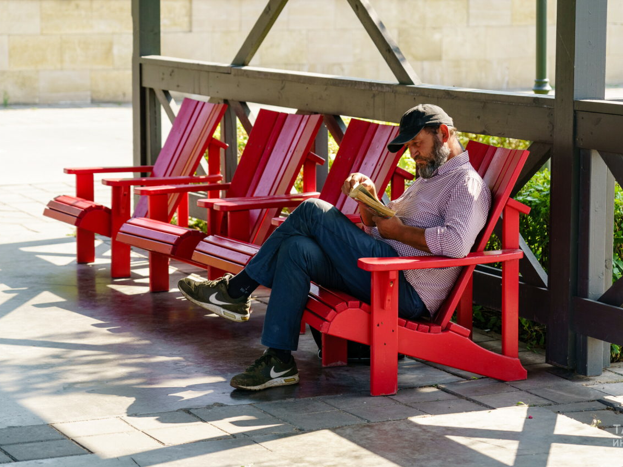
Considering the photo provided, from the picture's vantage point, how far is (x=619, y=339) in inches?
282

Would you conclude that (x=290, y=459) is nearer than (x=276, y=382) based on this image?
Yes

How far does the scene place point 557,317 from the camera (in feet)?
25.1

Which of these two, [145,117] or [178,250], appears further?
[145,117]

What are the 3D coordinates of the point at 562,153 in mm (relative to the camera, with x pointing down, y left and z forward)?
(-354, -1104, 7432)

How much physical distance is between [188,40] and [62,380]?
24910mm

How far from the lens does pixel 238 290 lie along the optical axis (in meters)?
7.74

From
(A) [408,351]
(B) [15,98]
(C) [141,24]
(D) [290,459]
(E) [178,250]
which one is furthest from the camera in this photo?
(B) [15,98]

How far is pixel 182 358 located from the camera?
7.91 meters

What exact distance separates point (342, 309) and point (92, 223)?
430 cm

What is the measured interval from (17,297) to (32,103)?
20718mm

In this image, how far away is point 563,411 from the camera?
667 centimetres

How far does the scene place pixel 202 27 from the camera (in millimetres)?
31921

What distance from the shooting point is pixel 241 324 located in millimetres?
9025

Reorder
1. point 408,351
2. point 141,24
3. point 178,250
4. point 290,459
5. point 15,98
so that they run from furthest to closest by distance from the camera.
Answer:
1. point 15,98
2. point 141,24
3. point 178,250
4. point 408,351
5. point 290,459

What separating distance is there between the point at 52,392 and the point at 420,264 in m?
1.62

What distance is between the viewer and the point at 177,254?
930 centimetres

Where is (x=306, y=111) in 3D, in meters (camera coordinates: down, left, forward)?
(-0.76, 0.03, 10.56)

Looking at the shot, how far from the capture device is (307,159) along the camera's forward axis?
10265 millimetres

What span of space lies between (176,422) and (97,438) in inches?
16.3

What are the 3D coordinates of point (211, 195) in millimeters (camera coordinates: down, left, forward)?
(-261, 682, 11502)

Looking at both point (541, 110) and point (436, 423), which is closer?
point (436, 423)

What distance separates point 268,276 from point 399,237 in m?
0.65
